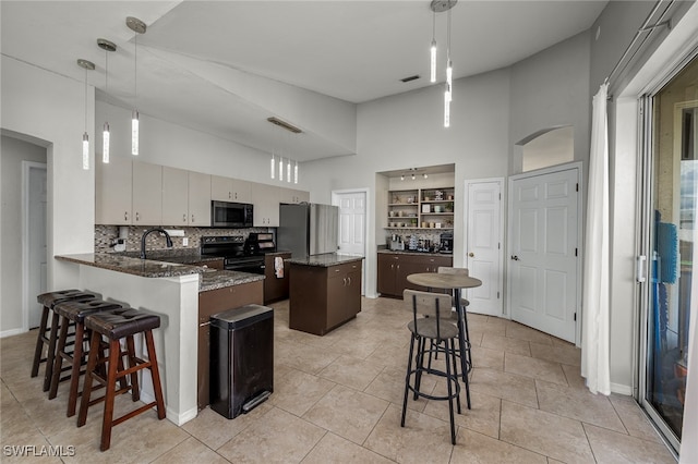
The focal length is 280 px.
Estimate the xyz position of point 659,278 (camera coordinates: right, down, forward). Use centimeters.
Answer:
(223, 33, 204)

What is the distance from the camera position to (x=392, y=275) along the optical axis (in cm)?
520

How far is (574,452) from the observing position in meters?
1.68

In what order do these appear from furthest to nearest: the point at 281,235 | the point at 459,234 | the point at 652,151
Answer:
the point at 281,235 > the point at 459,234 > the point at 652,151

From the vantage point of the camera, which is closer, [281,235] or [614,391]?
[614,391]

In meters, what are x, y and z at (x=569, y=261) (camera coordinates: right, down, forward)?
(2.56, 0.35, 3.28)

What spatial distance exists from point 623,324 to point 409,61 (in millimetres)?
3568

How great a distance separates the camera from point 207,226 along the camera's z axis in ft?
14.2

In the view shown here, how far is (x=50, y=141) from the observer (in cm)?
275

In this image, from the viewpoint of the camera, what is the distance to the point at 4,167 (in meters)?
3.19

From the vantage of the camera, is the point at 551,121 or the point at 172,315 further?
the point at 551,121

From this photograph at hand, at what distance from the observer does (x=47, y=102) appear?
2732mm

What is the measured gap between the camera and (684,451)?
1.35 m

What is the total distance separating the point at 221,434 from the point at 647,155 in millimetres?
3641

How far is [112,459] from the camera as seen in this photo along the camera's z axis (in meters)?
1.58

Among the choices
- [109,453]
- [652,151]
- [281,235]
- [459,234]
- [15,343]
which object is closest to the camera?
[109,453]

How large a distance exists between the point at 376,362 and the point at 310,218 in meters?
2.90

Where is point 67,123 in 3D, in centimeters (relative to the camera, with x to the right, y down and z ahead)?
(-284, -109, 285)

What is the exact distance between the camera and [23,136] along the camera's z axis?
269 centimetres

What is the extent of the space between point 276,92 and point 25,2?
7.21 feet

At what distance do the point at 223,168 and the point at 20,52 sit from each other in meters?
2.63

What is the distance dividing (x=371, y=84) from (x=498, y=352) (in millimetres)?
4011

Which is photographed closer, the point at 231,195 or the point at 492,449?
the point at 492,449
